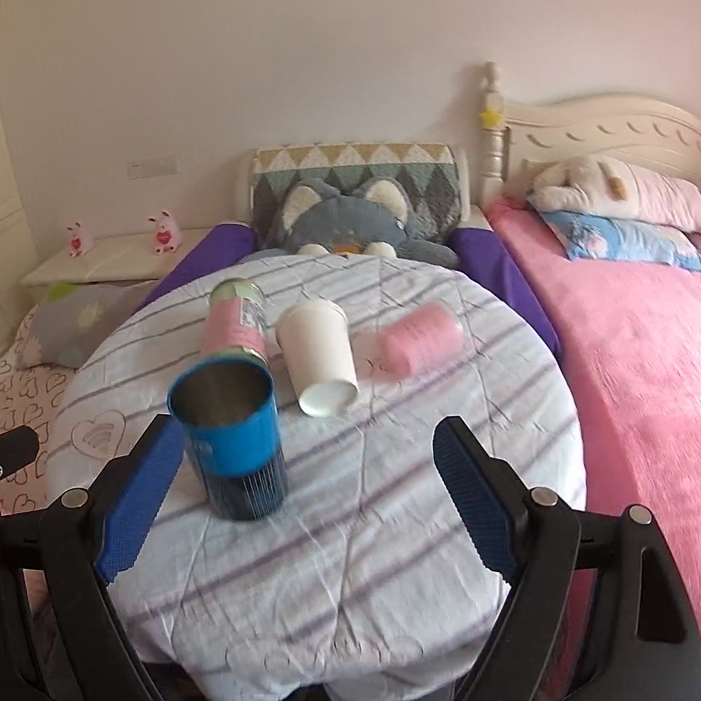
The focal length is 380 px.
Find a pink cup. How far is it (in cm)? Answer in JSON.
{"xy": [421, 344], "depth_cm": 33.6}
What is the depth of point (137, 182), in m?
1.464
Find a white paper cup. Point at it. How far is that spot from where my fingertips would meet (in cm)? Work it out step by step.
Where the fingertips would meet: at (309, 426), depth ≈ 12.9 cm
White paper cup: at (319, 355), depth ≈ 32.9 cm
Forward = object depth − fingertip depth = 32.9 − 12.9 = 20.0 cm
Right of the fingertips ≈ 1.0 cm
Down from the fingertips ≈ -0.7 cm
Straight-line distance = √(forward² + right² + down²) = √(20.0² + 1.0² + (-0.7)²) = 20.0 cm
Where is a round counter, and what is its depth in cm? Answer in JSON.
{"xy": [375, 546], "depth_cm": 22.4}
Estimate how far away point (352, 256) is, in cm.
60.7
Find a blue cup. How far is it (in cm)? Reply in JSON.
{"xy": [229, 444], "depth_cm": 20.4}
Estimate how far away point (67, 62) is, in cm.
116.8
